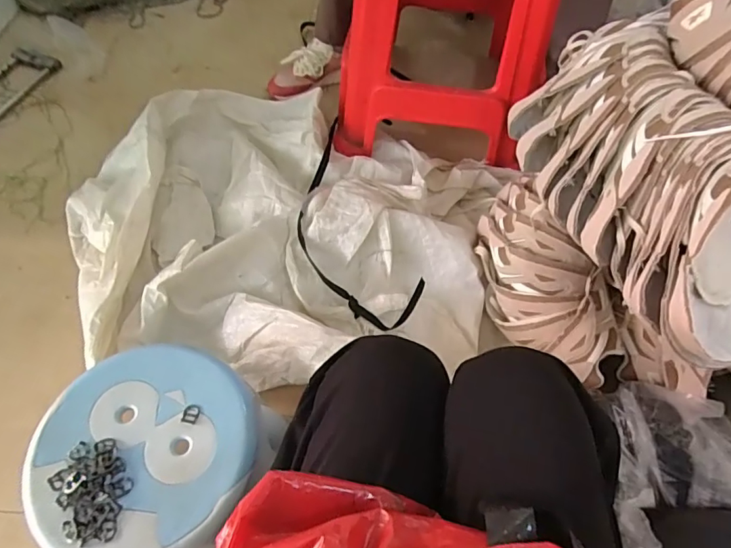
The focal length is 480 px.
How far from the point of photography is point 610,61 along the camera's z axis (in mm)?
645

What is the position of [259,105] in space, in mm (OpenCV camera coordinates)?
(-233, -370, 1057)

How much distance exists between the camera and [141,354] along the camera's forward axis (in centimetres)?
56.4

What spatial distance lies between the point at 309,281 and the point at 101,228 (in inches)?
14.29

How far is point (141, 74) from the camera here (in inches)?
43.35

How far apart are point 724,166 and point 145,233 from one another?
2.598 feet

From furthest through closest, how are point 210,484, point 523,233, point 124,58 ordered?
point 124,58
point 523,233
point 210,484

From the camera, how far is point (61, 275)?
813 millimetres

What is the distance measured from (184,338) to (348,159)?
1.489 ft

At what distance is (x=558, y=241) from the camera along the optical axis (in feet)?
2.309

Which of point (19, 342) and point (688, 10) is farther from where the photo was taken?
point (19, 342)

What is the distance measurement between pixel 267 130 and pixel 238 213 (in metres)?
0.232

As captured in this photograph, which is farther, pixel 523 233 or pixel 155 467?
pixel 523 233

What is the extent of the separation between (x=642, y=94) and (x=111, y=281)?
76.6cm

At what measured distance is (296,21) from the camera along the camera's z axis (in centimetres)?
120.9

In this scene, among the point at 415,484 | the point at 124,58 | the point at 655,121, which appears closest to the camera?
the point at 415,484

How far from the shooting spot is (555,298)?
68.5cm

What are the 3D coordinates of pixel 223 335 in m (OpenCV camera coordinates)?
(-0.221, 0.095, 0.748)

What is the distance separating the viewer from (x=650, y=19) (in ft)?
2.220

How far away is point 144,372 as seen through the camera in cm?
55.3

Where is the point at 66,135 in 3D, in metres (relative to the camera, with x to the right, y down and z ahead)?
(-0.602, -0.279, 0.977)

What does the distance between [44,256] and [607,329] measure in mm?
918

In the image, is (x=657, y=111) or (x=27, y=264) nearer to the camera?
(x=657, y=111)
